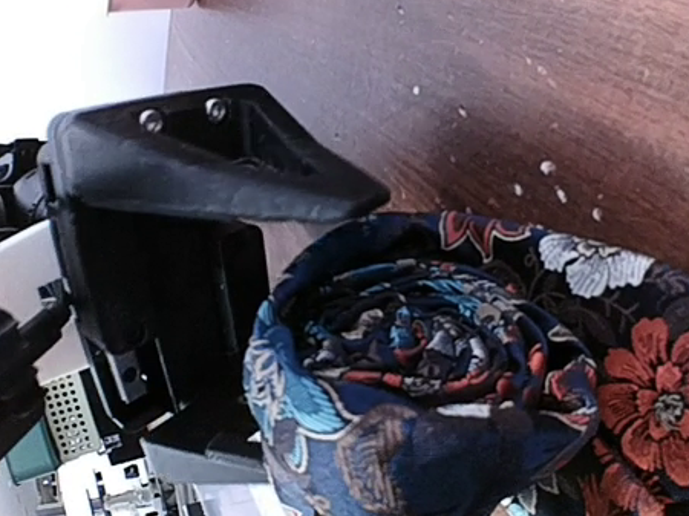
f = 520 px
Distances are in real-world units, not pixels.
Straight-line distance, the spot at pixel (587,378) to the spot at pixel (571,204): 39 mm.
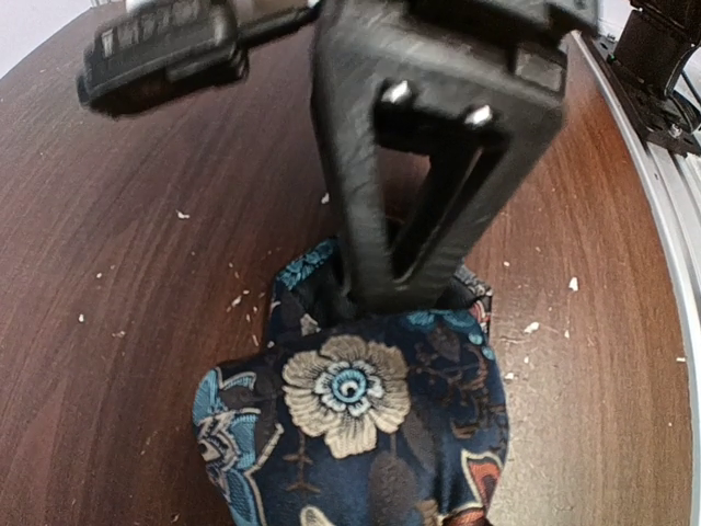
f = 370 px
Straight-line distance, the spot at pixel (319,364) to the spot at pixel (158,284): 108 mm.
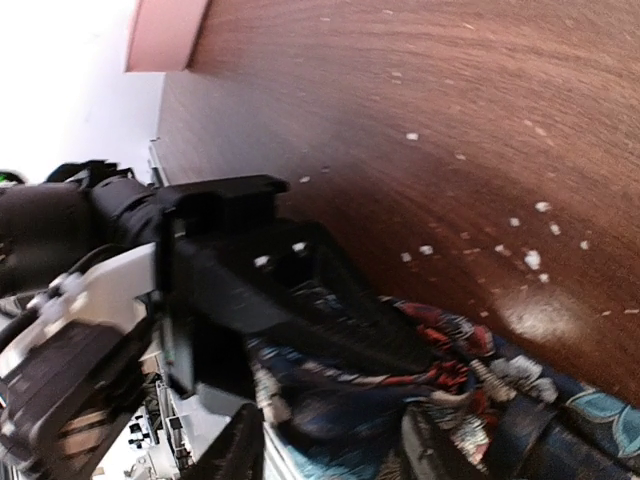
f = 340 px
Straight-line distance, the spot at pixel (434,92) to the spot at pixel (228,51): 227 mm.
